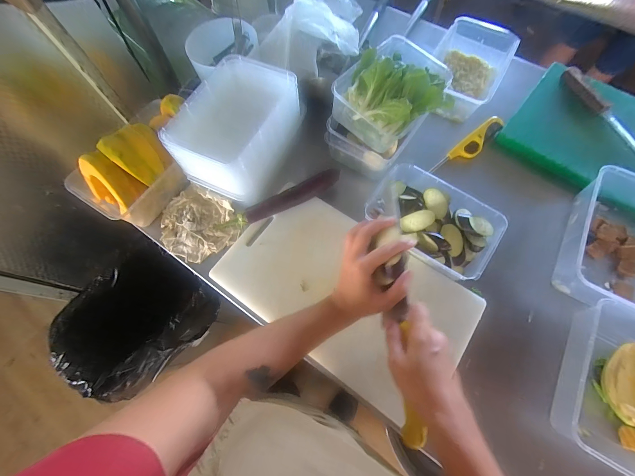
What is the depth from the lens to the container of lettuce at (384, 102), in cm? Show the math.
Opposite edges: (426, 52), (349, 132)
Actual span across the view ≈ 19.2 cm
Span in pixels = sqrt((426 - 349)^2 + (132 - 52)^2) = 111 px
Focal length ≈ 270 px
Depth = focal length * actual span / span in pixels = 270 * 19.2 / 111 = 46.7 cm
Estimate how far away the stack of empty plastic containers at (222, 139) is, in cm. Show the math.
Opposite edges: (272, 66), (198, 184)
Actual span across the view ≈ 26.6 cm
Span in pixels = sqrt((272 - 198)^2 + (184 - 66)^2) = 139 px
Depth = focal length * actual span / span in pixels = 270 * 26.6 / 139 = 51.7 cm
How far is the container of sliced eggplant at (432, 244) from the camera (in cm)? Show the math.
Opposite edges: (377, 185), (493, 255)
Actual span across the view ≈ 24.7 cm
Span in pixels = sqrt((493 - 377)^2 + (255 - 185)^2) = 135 px
Depth = focal length * actual span / span in pixels = 270 * 24.7 / 135 = 49.4 cm
